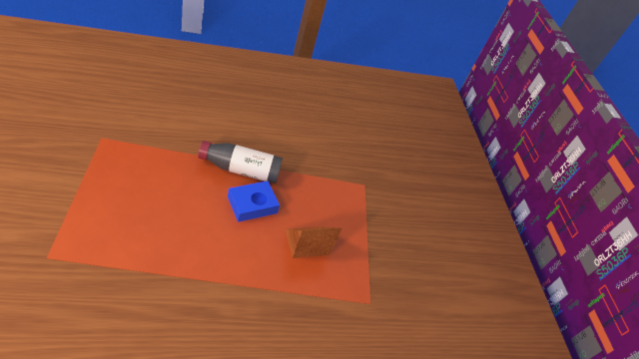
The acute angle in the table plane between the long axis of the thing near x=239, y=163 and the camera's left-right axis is 9°.
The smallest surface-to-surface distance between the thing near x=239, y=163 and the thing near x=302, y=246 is 8.2 centimetres.
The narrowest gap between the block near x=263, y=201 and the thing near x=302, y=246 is 3.1 centimetres.
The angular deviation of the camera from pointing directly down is 44°.
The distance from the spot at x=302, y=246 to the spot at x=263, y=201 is 10.8 centimetres.
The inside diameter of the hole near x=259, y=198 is 2.6 centimetres.
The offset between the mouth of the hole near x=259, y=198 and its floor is 1.1 centimetres.
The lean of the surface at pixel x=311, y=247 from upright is 0°.
